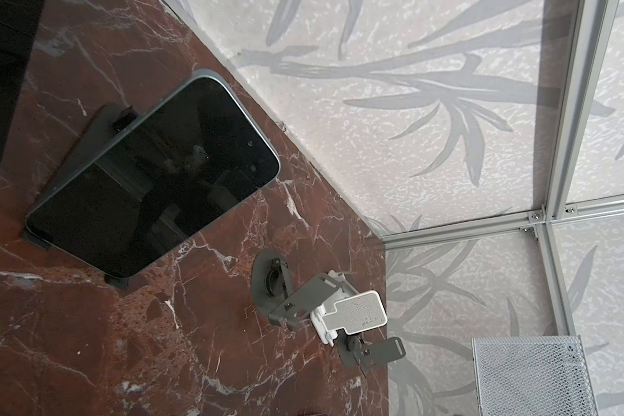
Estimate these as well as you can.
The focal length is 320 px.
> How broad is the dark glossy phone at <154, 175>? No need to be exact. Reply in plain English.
I'd put it at 71 mm.
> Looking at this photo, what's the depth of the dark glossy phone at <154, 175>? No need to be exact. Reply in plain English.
The camera is 186 mm from the dark glossy phone at <154, 175>.
